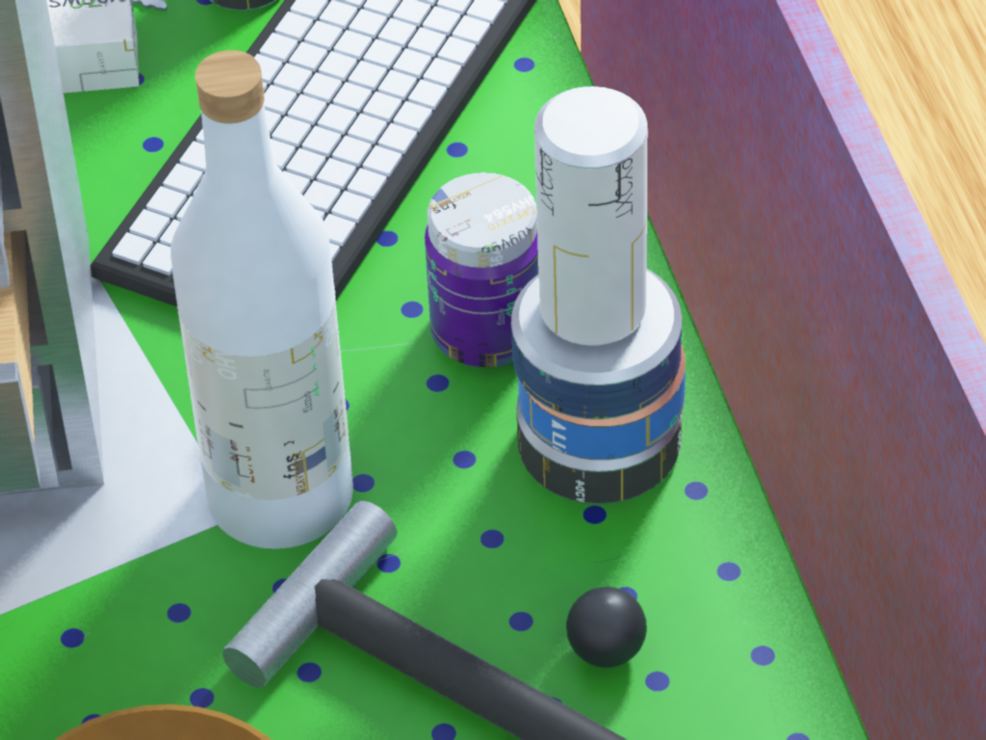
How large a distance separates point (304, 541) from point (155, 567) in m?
0.077

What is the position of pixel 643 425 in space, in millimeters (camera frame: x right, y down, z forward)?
(76, 28, 1737)

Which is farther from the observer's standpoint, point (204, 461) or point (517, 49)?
point (517, 49)

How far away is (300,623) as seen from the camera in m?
1.711

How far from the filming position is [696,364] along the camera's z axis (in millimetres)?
1841

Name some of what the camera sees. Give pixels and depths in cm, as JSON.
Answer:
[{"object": "hammer", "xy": [390, 637], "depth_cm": 170.0}, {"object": "jar", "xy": [479, 265], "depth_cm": 177.9}]

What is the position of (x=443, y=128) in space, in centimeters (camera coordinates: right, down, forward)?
(-2.8, -13.5, 194.6)

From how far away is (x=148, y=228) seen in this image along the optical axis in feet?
6.212

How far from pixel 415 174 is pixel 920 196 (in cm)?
91.9

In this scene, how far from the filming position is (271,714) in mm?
1702

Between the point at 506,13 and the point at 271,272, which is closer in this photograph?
the point at 271,272

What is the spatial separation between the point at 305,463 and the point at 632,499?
176mm

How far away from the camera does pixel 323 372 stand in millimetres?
1688

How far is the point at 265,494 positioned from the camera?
1.735 meters

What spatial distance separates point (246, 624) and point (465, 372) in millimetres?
209

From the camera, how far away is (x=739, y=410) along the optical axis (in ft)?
7.069

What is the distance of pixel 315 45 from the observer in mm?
1987

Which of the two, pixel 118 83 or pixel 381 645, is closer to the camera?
pixel 381 645
